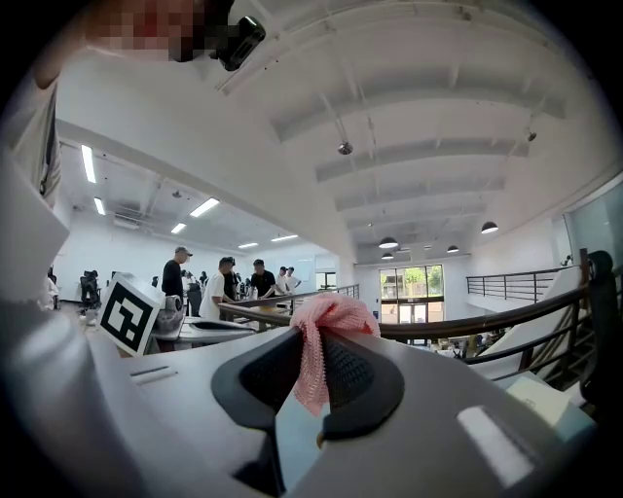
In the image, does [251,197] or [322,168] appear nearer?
[251,197]

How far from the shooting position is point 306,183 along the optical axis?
10.431ft

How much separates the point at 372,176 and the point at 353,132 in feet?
5.06

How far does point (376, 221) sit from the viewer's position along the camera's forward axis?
224.87 inches

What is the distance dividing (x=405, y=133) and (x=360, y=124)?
38.68 inches

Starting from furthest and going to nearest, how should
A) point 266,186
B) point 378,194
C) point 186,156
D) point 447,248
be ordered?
point 447,248, point 378,194, point 266,186, point 186,156

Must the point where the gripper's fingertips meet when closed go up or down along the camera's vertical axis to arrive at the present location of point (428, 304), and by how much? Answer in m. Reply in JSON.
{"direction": "down", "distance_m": 2.605}

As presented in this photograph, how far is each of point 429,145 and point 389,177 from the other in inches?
52.81

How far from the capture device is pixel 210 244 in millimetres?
6397

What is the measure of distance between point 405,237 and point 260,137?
23.432 feet

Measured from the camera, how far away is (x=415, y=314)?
21.278 ft

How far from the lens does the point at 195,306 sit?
2616 mm

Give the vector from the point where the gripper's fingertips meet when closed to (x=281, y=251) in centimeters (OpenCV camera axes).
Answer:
(-127.6, -16.6, 663.0)

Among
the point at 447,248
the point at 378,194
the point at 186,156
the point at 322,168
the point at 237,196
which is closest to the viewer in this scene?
the point at 186,156

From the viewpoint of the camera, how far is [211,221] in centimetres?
568.4

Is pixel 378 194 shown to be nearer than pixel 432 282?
Yes

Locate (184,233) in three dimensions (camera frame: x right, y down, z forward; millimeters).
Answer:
(-5755, -925, 5576)

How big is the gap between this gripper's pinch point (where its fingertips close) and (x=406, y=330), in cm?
80.4

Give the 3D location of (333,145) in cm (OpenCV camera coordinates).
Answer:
(49.4, -225.9, 264.5)

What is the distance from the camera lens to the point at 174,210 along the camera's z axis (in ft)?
14.41

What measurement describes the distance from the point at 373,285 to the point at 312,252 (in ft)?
12.97

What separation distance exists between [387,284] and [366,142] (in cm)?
682.0

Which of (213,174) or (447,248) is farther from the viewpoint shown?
(447,248)

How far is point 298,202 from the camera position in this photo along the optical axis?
2.86 meters

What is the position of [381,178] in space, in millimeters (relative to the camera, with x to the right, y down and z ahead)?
(1983, -2097, 3603)

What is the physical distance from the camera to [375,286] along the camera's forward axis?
749.5 cm

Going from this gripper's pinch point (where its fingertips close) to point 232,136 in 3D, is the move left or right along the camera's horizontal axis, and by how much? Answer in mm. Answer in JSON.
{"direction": "left", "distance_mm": 961}
